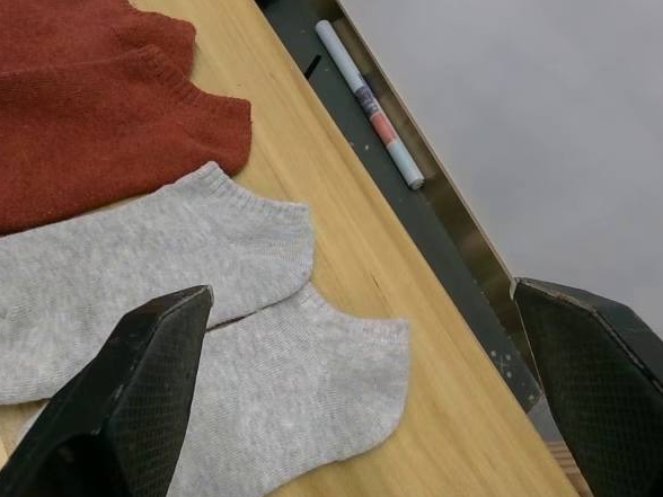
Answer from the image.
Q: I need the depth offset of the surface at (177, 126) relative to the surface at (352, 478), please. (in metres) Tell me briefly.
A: I'd say 0.070 m.
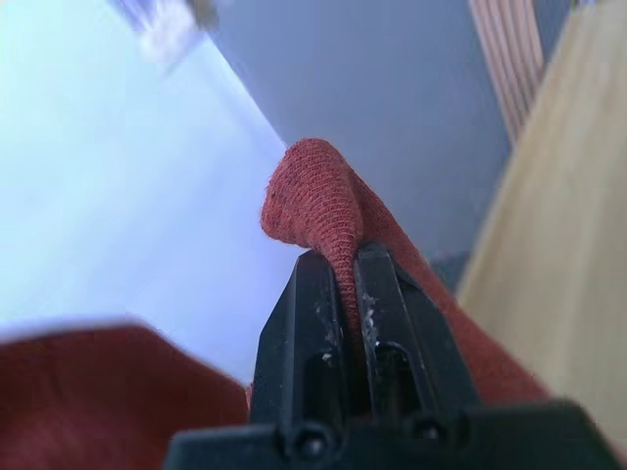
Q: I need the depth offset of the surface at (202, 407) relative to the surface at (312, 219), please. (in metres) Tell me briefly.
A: I'd say 0.048 m.
